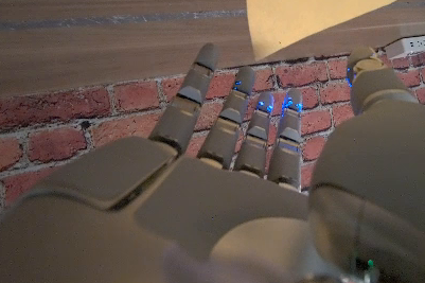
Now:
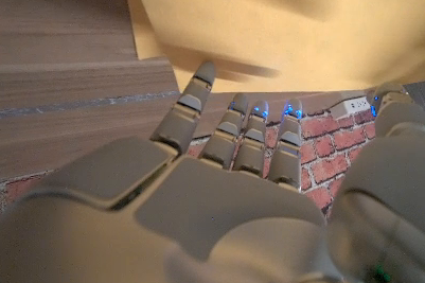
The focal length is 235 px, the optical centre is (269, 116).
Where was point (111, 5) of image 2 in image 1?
out of view
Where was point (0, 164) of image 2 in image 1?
[111, 67]
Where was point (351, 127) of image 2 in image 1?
[406, 69]
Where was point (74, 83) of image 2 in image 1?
out of view
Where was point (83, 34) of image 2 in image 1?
out of view
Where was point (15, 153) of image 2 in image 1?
[122, 58]
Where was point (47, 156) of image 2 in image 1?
[141, 65]
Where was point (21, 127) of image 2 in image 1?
[130, 34]
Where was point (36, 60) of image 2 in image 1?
out of view
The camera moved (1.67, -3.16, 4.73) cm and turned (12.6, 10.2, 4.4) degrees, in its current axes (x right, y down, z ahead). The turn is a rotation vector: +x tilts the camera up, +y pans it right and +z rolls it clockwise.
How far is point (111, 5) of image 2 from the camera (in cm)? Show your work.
Match in image 1: out of view, so can't triangulate
Estimated depth ≈ 16.4 cm
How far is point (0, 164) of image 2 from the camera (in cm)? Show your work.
Match in image 1: (111, 67)
Lens distortion: small
With the camera's turn undone = (111, 67) rotated by (-12.6, -10.2, -4.4) degrees = (43, 132)
Parallax in x = 43 - 0 = 43 px
Pixels from centre = 43 - 269 = -226 px
Depth = (focal length * move right - pixels from centre * move ahead) / parallax = (235 * 1.67 - (-226) * 4.73) / 43 = (392.45 - (-1068.98)) / 43 = 1461.43 / 43 = 34.0 cm
